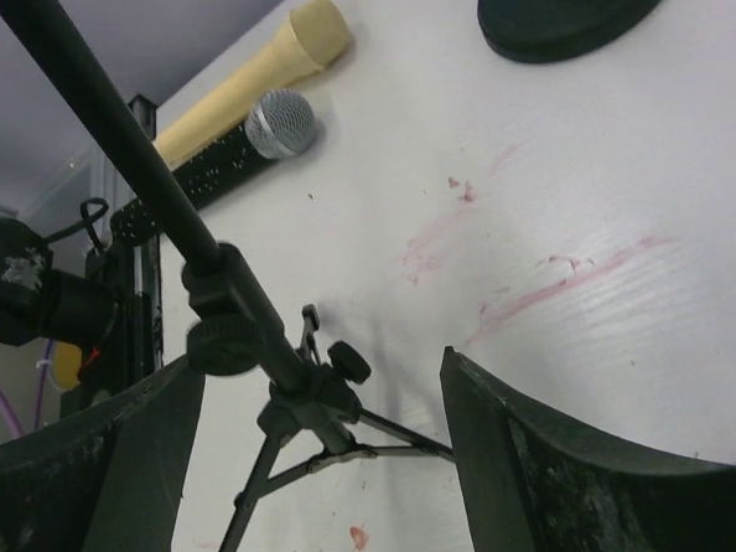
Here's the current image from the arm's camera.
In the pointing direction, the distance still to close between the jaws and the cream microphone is 32.0 cm.
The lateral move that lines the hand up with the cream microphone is 1.5 cm left.
